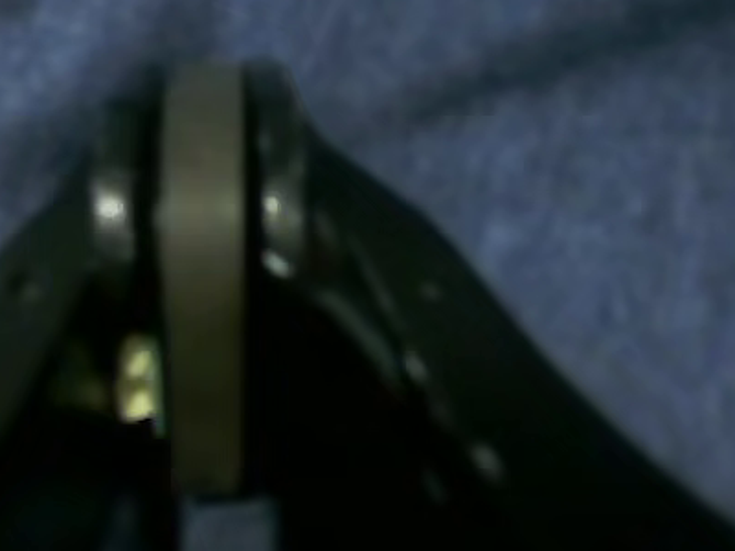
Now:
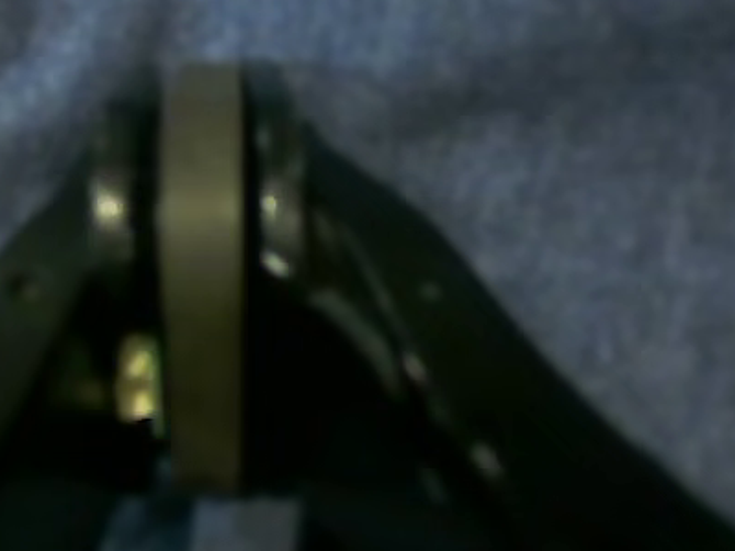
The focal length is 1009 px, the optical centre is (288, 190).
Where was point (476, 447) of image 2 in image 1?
on the gripper
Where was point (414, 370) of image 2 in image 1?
on the gripper
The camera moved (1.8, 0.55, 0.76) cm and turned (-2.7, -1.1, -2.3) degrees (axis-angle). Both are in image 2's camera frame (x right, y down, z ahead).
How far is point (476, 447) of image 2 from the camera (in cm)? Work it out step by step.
Match in image 1: it moves with the camera, so can't triangulate
Depth by eye ~ 6.7 cm
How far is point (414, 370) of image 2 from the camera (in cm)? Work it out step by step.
Match in image 1: it moves with the camera, so can't triangulate
Depth by eye ~ 7.5 cm
